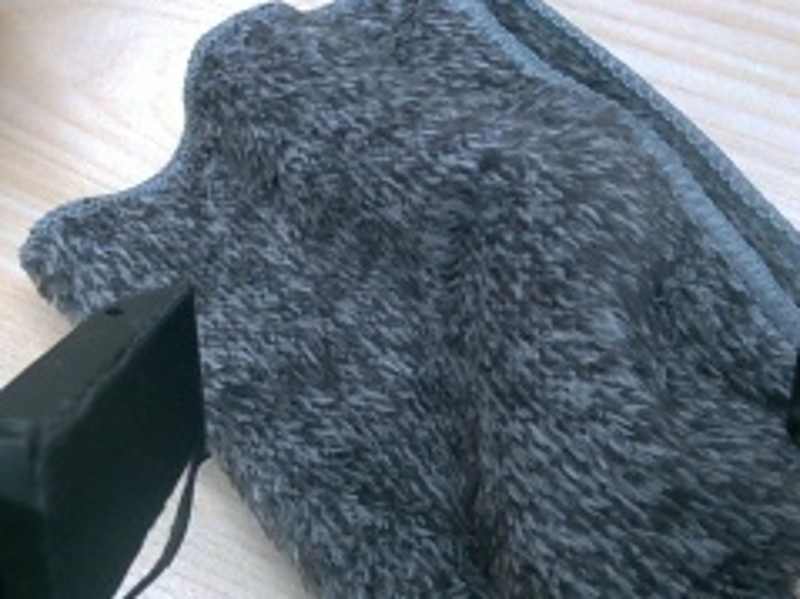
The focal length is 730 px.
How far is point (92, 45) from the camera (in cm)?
19.6
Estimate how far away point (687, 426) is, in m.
0.12
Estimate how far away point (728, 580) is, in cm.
10.7
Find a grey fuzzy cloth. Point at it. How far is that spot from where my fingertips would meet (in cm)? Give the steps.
Where the fingertips would meet: pixel (488, 313), depth ≈ 11.2 cm
Grey fuzzy cloth: pixel (476, 356), depth ≈ 12.9 cm
Ahead = object depth - fingertip depth = 12.9 - 11.2 = 1.7 cm
Right of the fingertips ≈ -0.1 cm
Down from the fingertips ≈ 0.9 cm
Total distance = √(ahead² + right² + down²) = √(1.7² + (-0.1)² + 0.9²) = 1.9 cm
